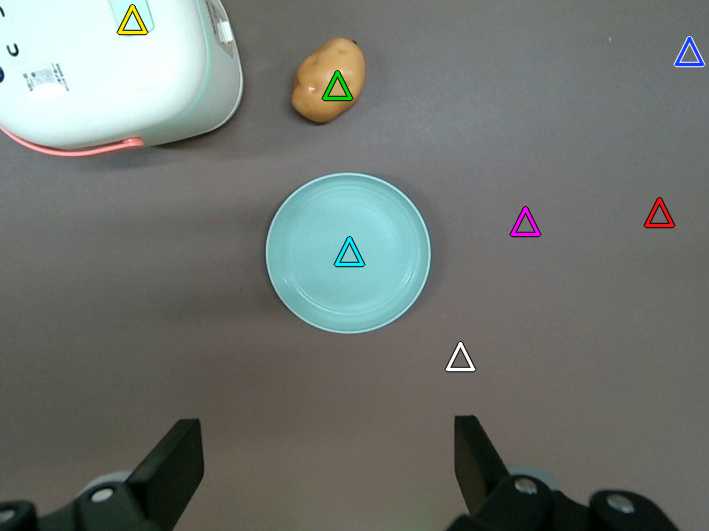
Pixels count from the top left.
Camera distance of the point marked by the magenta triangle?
53.3 cm
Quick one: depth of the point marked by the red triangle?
53.1 cm
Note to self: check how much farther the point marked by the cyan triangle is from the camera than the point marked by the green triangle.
8.9 cm
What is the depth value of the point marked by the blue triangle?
48.7 cm
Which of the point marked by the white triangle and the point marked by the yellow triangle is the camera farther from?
the point marked by the white triangle
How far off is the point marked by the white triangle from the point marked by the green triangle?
37.4 cm
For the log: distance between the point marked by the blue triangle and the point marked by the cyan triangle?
45.7 cm
